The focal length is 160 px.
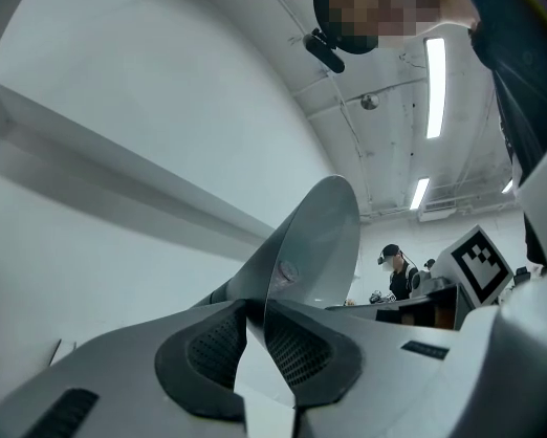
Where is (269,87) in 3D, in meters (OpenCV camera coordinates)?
(-0.004, -1.031, 1.040)

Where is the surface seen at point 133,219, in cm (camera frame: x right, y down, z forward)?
(-42.0, -0.1, 37.3)

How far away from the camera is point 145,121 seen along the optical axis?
297mm

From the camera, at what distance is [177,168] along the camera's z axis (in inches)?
14.57

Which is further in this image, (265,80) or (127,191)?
(265,80)

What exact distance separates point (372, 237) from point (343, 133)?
136.88 inches

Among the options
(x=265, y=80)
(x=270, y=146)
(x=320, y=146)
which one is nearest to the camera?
(x=270, y=146)

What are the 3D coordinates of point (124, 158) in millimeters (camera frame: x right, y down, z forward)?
(-375, -159, 288)

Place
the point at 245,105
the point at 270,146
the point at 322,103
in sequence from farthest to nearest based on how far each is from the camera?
the point at 322,103 > the point at 270,146 > the point at 245,105

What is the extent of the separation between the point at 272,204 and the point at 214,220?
0.28m

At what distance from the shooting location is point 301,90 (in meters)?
1.43

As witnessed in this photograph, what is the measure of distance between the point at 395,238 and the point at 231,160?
16.038 ft

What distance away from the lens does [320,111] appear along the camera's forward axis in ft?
5.42

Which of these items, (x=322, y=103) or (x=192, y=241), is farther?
(x=322, y=103)

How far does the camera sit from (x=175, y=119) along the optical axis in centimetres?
37.6

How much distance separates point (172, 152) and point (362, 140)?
265.9 cm

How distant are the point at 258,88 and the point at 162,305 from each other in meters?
1.27

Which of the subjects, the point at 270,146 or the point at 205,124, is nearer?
the point at 205,124

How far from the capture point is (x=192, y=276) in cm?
50.7

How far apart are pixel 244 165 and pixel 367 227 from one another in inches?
190.95

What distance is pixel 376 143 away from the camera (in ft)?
7.17

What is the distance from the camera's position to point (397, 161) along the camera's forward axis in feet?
8.04

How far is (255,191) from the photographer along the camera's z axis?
648mm
